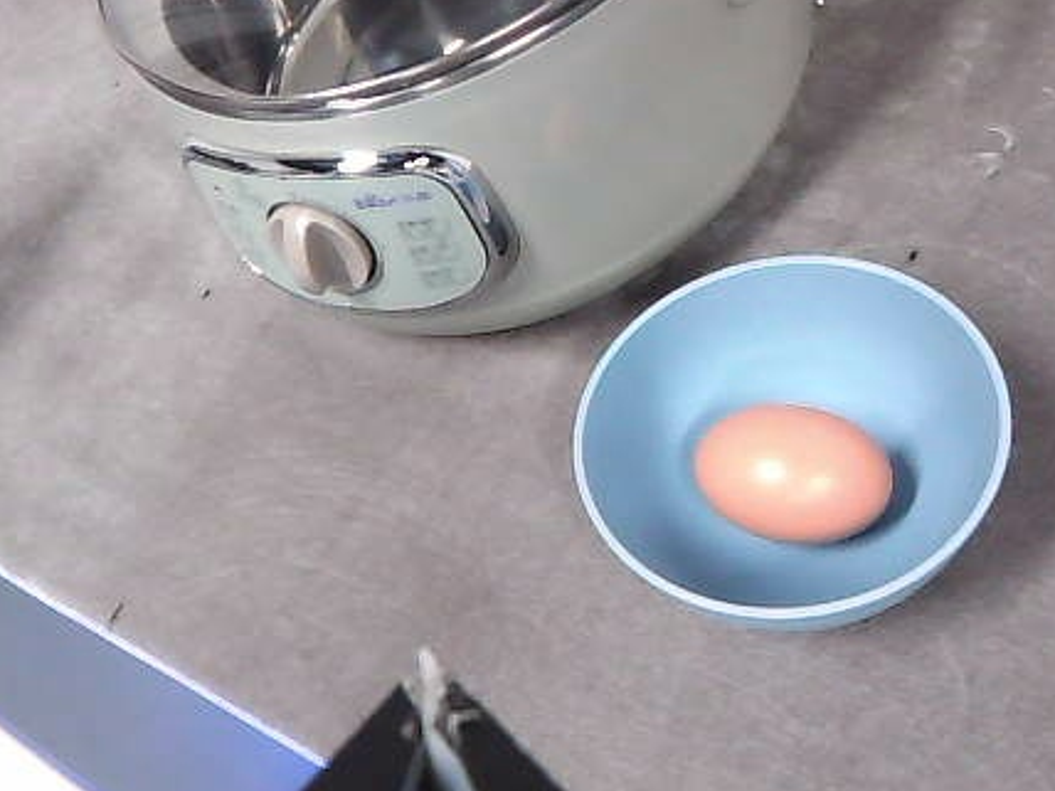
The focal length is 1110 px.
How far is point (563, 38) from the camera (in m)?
0.32
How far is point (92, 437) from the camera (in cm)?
49.4
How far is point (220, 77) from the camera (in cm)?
41.6
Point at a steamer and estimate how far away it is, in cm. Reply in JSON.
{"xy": [610, 129], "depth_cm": 34.7}
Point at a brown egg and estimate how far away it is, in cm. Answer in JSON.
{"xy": [794, 471], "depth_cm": 33.2}
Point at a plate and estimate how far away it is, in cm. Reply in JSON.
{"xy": [661, 511], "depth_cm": 36.0}
